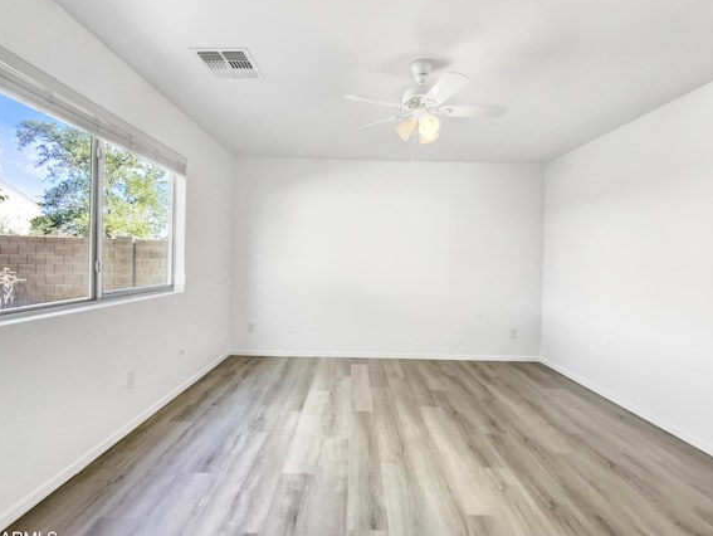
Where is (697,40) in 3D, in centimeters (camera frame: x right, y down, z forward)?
(189, -126, 198)

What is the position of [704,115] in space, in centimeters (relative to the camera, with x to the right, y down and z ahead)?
(246, -108, 252)

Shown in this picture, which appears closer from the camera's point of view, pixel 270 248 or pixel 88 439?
pixel 88 439

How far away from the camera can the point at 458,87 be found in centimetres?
203

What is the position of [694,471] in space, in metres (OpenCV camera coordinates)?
(2.10, 1.26, 2.24)

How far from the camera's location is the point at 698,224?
8.44 ft

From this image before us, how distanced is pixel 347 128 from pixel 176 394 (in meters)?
2.89

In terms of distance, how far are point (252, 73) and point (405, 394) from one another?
292cm

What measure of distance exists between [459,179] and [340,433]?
11.1 feet

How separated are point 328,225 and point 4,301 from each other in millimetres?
3217

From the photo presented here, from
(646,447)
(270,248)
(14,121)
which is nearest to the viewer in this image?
(14,121)

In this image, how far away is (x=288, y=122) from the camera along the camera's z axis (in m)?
3.34

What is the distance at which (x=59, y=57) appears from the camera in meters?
1.87

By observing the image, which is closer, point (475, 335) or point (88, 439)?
point (88, 439)

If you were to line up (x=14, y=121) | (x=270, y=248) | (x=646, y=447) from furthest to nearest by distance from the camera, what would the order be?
1. (x=270, y=248)
2. (x=646, y=447)
3. (x=14, y=121)

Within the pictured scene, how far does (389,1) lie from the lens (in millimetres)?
1732

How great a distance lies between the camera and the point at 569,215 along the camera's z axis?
411 cm

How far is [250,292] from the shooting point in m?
4.58

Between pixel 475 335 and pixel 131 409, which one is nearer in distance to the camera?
pixel 131 409

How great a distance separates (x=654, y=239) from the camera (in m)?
2.95

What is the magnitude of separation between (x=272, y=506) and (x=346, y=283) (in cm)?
295

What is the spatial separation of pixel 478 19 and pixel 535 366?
3.87m

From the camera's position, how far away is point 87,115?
2.07 meters
